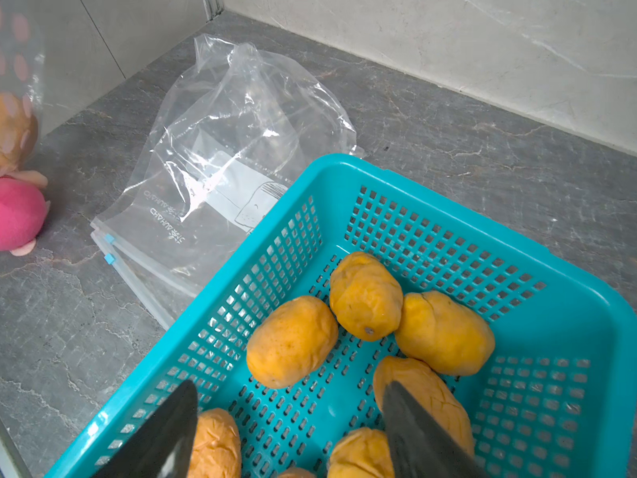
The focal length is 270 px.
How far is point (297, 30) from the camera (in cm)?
58.7
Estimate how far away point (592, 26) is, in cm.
33.4
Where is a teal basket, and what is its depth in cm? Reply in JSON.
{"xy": [550, 397], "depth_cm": 19.0}
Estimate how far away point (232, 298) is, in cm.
24.1
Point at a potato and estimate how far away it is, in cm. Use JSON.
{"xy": [293, 341], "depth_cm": 23.1}
